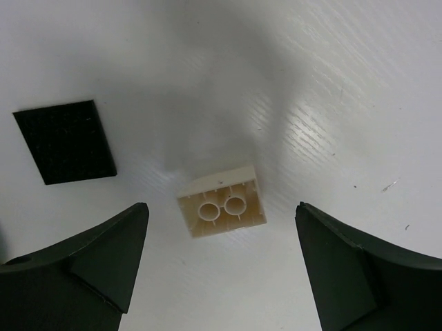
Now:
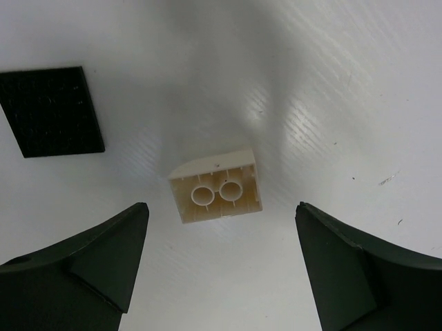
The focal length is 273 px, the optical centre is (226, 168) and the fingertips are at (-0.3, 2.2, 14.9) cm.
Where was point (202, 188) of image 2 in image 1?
[208, 205]
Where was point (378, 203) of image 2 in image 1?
[382, 210]
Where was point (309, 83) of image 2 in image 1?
[303, 100]
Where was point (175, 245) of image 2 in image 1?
[186, 260]
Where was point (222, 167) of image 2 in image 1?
[225, 183]
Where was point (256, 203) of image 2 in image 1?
[260, 216]
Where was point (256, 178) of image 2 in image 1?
[258, 193]
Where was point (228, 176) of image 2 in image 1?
[231, 192]
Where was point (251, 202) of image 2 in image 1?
[255, 215]
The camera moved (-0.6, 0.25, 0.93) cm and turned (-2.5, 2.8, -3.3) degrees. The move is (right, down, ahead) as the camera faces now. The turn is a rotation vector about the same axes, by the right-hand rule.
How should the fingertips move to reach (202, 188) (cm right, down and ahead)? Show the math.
Match in image 1: (208, 205)
Lens distortion: small
Corrected for the turn = (208, 205) rotated by (2.5, -2.8, 3.3) degrees = (193, 192)
Shift in x = 193 - 202 = -9 px, too small to triangulate
Estimated depth ≈ 15.3 cm
Right of the camera = (x - centre x) × depth / focal length = (202 - 226) × 15.3 / 273 = -1.3 cm
Down from the camera = (y - centre y) × depth / focal length = (188 - 168) × 15.3 / 273 = 1.1 cm
From the fingertips = (right, down, depth) - fingertips = (-1.3, 1.1, 15.3) - (-0.3, 2.2, 14.9) = (-1.0, -1.1, 0.4) cm
Between the fingers? maybe
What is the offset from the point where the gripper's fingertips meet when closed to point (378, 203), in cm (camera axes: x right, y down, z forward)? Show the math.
Match in image 1: (382, 210)
Lens distortion: small
Corrected for the turn = (382, 210) rotated by (2.5, -2.8, 3.3) degrees = (362, 205)
Shift in x = 362 - 378 = -16 px
Pixels from centre = 362 - 226 = 136 px
Depth = (focal length × move right - pixels from centre × move ahead) / shift = (273 × (-0.6) - 136 × 0.93) / (-16) = (-163.8 - 126.48) / (-16) = -290.28 / (-16) = 18.1 cm
Right of the camera ≈ 10.3 cm
Down from the camera ≈ 2.3 cm
From the fingertips = (right, down, depth) - fingertips = (10.3, 2.3, 18.1) - (-0.3, 2.2, 14.9) = (10.6, 0.1, 3.2) cm
Between the fingers? no
